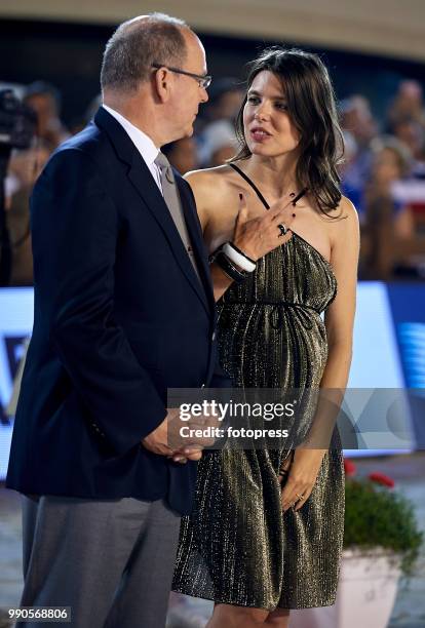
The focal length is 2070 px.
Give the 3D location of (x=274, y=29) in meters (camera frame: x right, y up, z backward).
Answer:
(0.63, 2.87, -20.81)

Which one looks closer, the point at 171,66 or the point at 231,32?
the point at 171,66

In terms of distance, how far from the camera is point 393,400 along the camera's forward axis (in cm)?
481

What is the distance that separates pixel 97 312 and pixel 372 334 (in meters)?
6.65

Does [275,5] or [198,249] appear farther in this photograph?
[275,5]

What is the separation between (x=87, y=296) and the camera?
358 cm

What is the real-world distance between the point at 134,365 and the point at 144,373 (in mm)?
46

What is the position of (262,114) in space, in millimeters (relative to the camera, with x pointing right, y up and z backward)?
(113, 452, -4680)

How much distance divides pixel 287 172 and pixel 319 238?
0.19 meters

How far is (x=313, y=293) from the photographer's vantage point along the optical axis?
4.77 metres

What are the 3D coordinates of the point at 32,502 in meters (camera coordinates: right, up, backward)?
(-0.34, -0.36, -3.93)

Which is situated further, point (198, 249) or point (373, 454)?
point (373, 454)

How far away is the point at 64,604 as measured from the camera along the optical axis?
3.75 metres

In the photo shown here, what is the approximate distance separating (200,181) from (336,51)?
18056mm

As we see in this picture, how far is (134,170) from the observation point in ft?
12.6

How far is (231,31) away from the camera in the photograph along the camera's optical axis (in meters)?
20.8

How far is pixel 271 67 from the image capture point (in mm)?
4715

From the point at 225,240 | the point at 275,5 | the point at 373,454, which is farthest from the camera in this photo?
the point at 275,5

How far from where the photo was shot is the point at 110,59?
3.94m

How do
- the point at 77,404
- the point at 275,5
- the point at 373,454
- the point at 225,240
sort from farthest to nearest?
the point at 275,5 > the point at 373,454 > the point at 225,240 > the point at 77,404

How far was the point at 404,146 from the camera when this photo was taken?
21.9m

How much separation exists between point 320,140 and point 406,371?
226 inches

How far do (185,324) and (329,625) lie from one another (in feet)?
9.22
